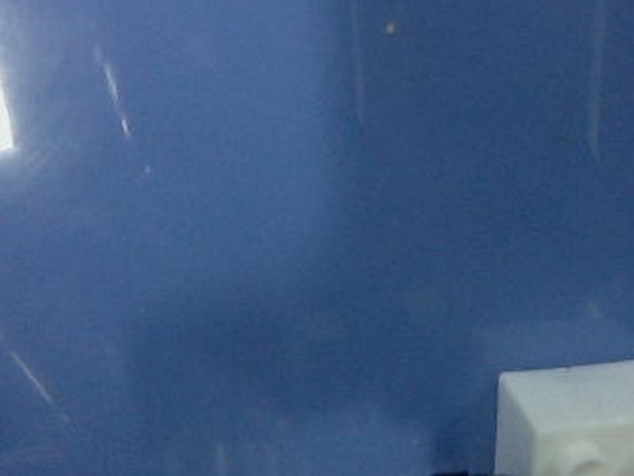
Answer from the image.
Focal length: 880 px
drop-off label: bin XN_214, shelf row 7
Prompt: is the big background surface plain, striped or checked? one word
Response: plain

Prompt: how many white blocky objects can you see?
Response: just one

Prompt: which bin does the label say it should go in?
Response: bin XN_214

Prompt: How much distance separates the camera from the point at pixel <602, 463> (m)? Reply in plain English.
Response: The depth of the point at pixel <602, 463> is 0.143 metres.

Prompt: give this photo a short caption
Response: shiny surface with a pale object in the corner

